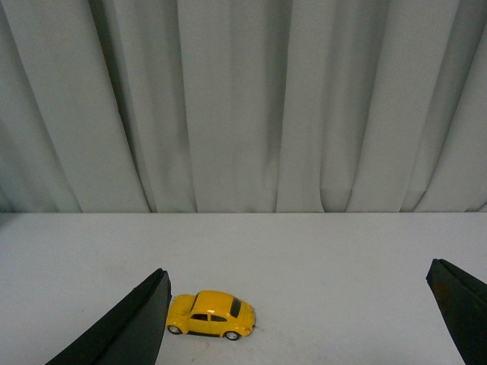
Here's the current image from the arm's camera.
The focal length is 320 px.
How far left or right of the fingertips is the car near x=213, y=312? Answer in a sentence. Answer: Lining my fingers up with the car near x=213, y=312 takes a sideways move of 0.061 metres to the left.
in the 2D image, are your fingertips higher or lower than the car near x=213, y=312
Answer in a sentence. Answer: In the 2D image, the fingertips appear higher than the car near x=213, y=312.
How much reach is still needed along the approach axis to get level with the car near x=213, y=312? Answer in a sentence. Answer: Counting only the direction the gripper points, the car near x=213, y=312 is ahead of the jaw tips by 0.174 metres.
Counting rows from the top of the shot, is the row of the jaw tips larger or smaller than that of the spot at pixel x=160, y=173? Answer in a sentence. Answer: The row number is larger for the jaw tips.
